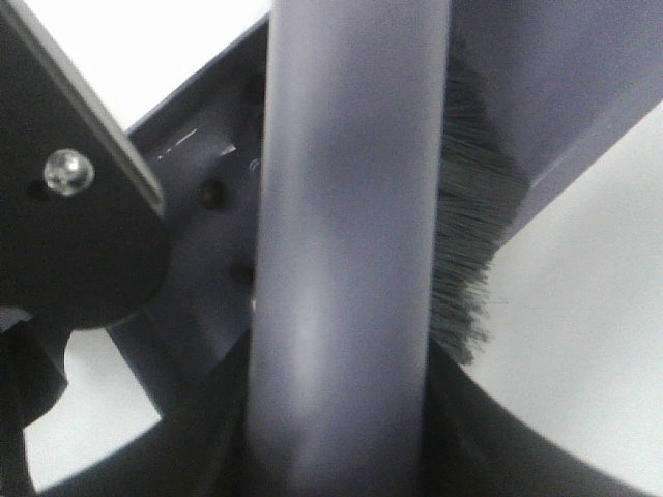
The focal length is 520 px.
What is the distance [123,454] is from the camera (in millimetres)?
70

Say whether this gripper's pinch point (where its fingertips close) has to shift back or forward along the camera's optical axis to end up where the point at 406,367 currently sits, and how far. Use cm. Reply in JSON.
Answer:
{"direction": "back", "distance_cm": 4.1}

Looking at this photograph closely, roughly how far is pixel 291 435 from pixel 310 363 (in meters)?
0.010

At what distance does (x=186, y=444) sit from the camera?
72mm

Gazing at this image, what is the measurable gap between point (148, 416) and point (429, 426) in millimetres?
172

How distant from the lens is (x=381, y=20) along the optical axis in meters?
0.080

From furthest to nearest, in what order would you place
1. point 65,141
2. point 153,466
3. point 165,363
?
point 165,363 → point 65,141 → point 153,466

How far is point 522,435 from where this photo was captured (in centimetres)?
7.6

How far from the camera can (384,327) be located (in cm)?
7.7

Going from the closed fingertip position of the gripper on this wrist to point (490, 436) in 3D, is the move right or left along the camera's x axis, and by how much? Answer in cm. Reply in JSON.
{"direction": "right", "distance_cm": 2.2}

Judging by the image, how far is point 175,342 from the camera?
22.3 centimetres

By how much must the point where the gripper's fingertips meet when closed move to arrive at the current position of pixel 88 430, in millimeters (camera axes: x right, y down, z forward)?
(-106, 56, 107)

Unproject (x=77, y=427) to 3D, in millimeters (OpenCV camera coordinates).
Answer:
(-111, 86, 229)

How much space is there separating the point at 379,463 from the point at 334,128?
0.163ft

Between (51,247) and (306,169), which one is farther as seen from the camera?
(51,247)

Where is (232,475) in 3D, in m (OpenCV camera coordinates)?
(-0.012, 0.030, 0.064)

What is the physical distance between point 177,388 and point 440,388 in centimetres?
15.5

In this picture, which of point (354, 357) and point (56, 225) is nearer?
point (354, 357)

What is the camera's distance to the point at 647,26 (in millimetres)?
174

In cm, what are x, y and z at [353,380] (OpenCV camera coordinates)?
(0.3, 2.2, 7.5)

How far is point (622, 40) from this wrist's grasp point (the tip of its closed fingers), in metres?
0.146

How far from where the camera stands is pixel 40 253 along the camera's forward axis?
102 mm

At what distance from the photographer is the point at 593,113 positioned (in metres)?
0.181

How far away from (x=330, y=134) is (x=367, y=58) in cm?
1.3

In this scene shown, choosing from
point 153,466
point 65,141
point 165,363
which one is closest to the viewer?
point 153,466

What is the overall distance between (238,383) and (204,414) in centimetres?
1.1
